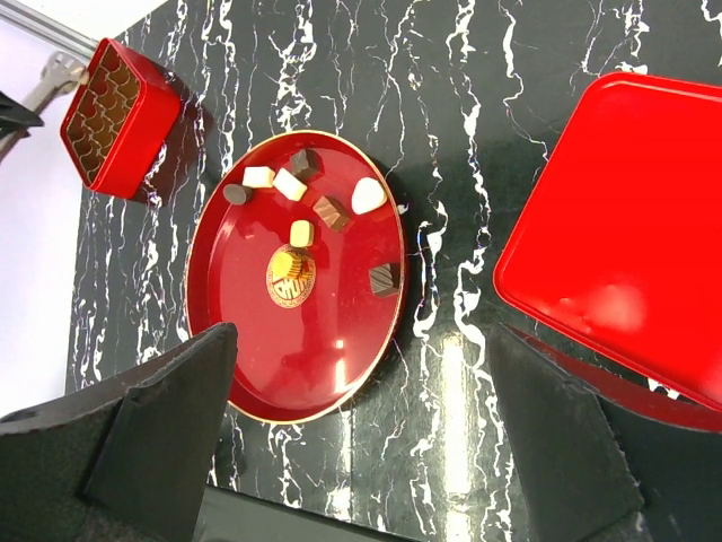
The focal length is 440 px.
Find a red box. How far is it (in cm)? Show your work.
Location: (121, 115)
Opposite edges: (84, 182), (149, 60)
Apparent size = √((149 − 84)² + (182 − 60)²) = 138 px
Actual size ≈ 20.8 cm
Depth = focal length × actual size ÷ apparent size = 440 × 20.8 ÷ 138 = 66.3 cm
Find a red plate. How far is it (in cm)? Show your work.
Location: (307, 355)
Opposite edges: (296, 132), (296, 421)
Apparent size = 421 − 132 = 289 px
Actual size ≈ 29.6 cm
Depth = focal length × actual size ÷ apparent size = 440 × 29.6 ÷ 289 = 45.1 cm
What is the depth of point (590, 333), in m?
0.314
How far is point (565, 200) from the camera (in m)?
0.332
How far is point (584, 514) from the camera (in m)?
0.084
